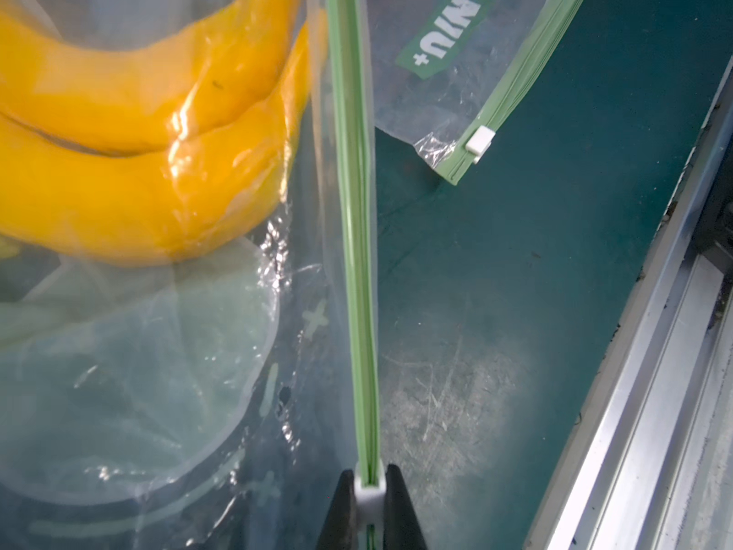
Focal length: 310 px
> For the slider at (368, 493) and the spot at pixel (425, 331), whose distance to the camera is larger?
The farther one is the spot at pixel (425, 331).
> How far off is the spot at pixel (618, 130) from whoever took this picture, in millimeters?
202 mm, roughly.
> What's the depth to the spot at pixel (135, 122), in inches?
Somewhere near 3.8 in.
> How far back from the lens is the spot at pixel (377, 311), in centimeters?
13.5 cm from the camera.
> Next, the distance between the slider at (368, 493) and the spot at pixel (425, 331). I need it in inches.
That's roughly 2.8 in.
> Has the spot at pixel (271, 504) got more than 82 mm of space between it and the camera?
yes
